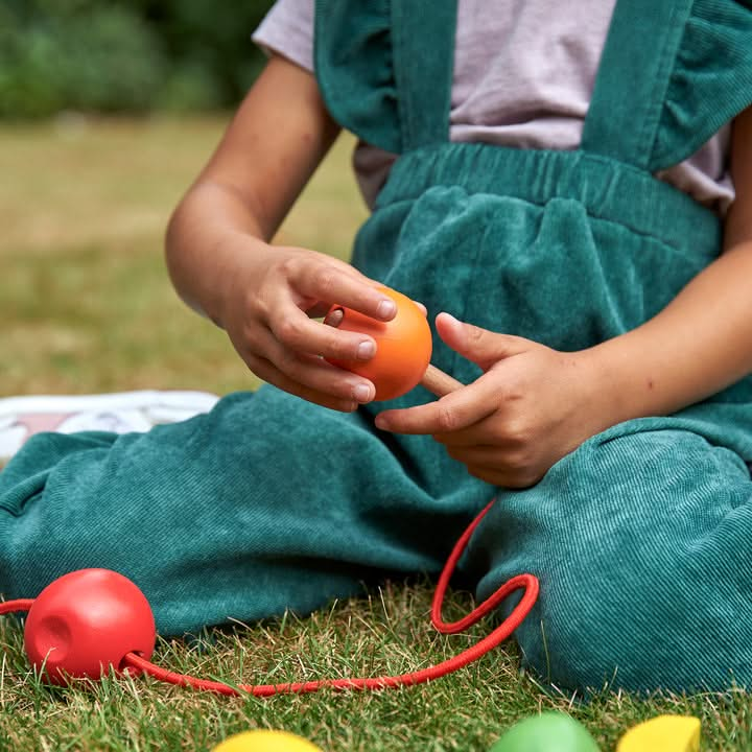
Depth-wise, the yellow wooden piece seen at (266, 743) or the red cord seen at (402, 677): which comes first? The yellow wooden piece is nearer.
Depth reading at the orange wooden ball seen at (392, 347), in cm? Close to 74.3 centimetres.
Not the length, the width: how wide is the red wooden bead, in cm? It measures about 4.6 centimetres.
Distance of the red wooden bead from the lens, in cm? Looks like 76.0 centimetres.
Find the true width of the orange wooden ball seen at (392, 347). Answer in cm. It's about 4.5 centimetres across.
